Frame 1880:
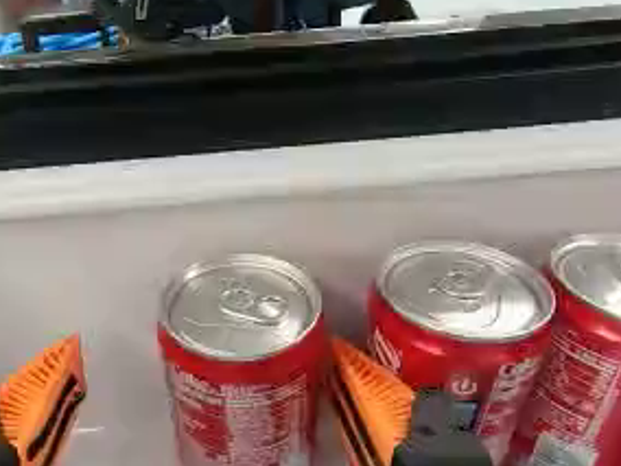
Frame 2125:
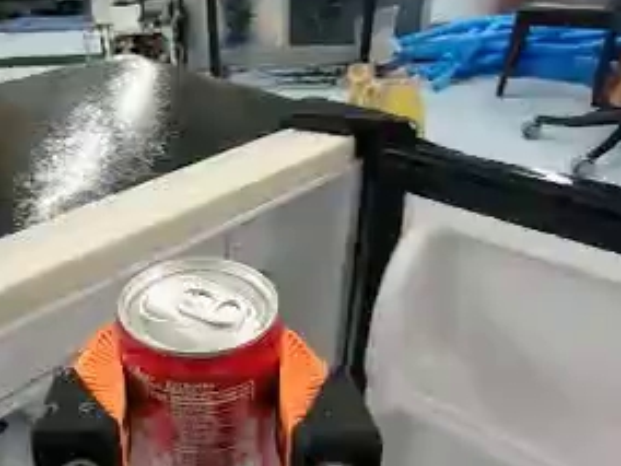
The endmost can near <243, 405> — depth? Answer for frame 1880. About 16.2 cm.
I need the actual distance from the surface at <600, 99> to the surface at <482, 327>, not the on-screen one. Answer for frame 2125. About 284.6 cm.
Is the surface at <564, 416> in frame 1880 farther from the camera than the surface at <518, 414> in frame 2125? No.
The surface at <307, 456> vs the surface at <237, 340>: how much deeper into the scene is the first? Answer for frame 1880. About 3.4 cm.
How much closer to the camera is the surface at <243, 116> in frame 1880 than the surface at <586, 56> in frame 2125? 299.5 cm.
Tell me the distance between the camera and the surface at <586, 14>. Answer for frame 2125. About 276.1 cm.
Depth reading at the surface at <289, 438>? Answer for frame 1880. About 17.9 cm.
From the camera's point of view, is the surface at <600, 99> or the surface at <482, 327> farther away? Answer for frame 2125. The surface at <600, 99>.
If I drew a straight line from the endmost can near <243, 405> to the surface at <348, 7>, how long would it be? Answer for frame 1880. About 291.4 cm.
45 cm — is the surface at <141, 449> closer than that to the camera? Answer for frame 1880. Yes.
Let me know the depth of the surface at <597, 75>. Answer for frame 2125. About 290.8 cm.
